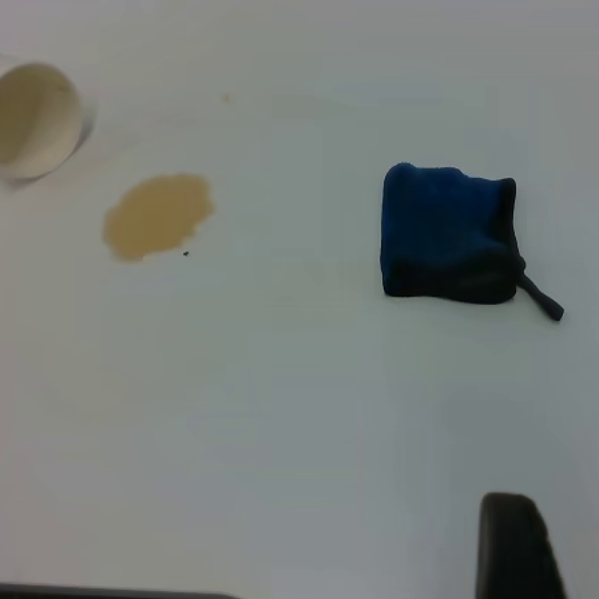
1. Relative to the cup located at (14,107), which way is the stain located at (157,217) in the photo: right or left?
right
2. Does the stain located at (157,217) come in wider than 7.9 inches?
no
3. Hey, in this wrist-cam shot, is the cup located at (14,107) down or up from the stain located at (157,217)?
up
